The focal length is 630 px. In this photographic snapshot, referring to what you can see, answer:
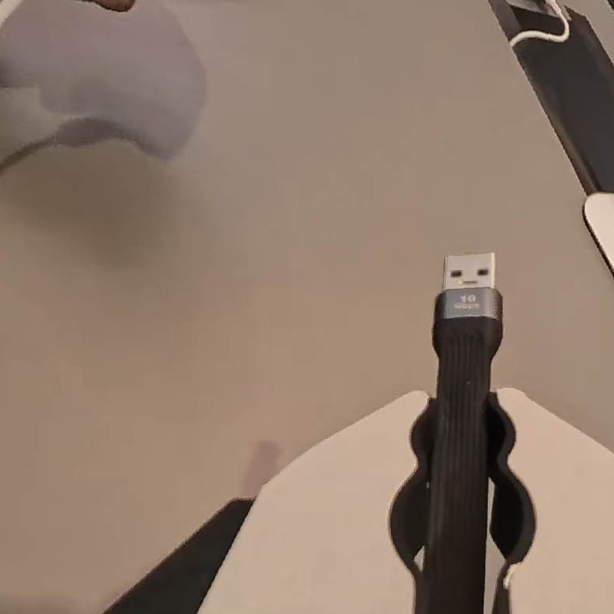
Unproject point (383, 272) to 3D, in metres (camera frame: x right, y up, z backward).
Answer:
(0.051, 0.016, -0.390)

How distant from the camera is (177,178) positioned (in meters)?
0.396

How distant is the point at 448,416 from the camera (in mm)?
119

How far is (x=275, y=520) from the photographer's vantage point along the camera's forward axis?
0.090m

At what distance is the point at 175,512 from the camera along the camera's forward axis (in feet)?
0.909

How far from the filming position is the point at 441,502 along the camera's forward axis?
0.105 meters

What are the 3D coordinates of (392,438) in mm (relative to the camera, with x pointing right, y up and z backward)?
(15, -23, -107)

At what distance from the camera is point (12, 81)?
410 mm

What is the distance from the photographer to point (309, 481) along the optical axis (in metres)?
0.098

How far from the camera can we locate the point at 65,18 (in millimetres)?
451

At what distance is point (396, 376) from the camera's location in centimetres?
34.5
